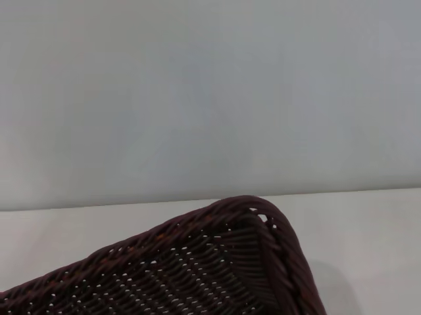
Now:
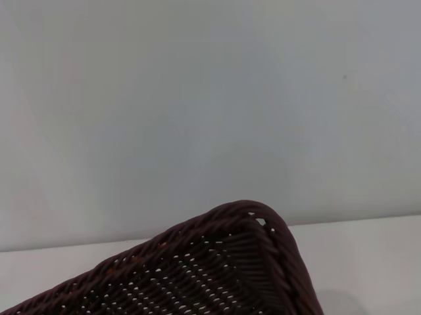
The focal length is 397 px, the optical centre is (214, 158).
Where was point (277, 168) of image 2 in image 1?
[217, 144]
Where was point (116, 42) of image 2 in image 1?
[41, 11]
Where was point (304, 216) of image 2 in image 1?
[244, 189]
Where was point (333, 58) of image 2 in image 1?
[270, 37]
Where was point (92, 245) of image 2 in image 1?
[34, 213]
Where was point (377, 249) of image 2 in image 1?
[307, 223]
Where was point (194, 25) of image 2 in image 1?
out of view
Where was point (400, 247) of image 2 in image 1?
[328, 222]
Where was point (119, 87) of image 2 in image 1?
[48, 57]
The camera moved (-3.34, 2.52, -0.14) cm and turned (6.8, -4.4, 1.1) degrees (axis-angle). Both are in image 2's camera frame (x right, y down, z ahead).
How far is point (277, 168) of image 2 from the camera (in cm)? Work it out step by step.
In image 1: (217, 144)
Lens distortion: small
With the camera's turn undone = (217, 144) rotated by (-6.8, 4.4, -1.1) degrees = (248, 191)
Parallax in x = 248 - 277 = -29 px
Pixels from centre = 248 - 214 = 34 px
Depth = (focal length × move right - pixels from centre × move ahead) / parallax = (397 × (-3.34) - 34 × (-0.14)) / (-29) = (-1325.98 - (-4.76)) / (-29) = -1321.22 / (-29) = 45.6 cm
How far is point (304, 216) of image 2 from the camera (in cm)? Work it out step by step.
In image 1: (244, 189)
Lens distortion: small
With the camera's turn undone = (244, 189) rotated by (-6.8, 4.4, -1.1) degrees = (277, 237)
Parallax in x = 277 - 304 = -27 px
Pixels from centre = 277 - 214 = 63 px
Depth = (focal length × move right - pixels from centre × move ahead) / parallax = (397 × (-3.34) - 63 × (-0.14)) / (-27) = (-1325.98 - (-8.82)) / (-27) = -1317.16 / (-27) = 48.8 cm
